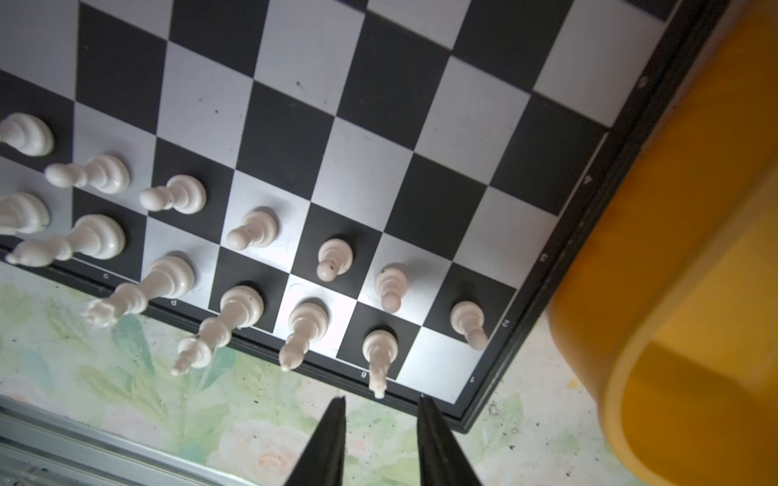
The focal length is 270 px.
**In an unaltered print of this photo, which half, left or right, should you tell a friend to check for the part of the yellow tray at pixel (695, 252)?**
Right.

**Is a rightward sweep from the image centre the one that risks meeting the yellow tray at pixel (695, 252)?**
Yes.

